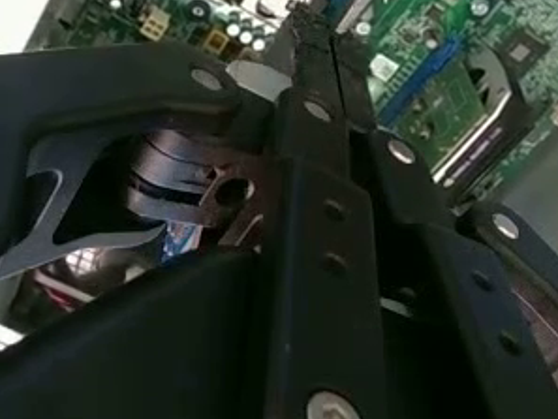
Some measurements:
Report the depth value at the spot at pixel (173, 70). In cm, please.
About 11.2 cm from the camera.
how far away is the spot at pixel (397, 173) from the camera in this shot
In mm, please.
It's about 120 mm away.
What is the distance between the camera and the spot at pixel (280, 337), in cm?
I'd estimate 7.2 cm.
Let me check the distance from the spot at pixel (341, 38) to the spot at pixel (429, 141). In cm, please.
About 18.3 cm apart.
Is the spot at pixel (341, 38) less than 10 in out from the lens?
Yes.
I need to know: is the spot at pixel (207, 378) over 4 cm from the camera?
Yes.
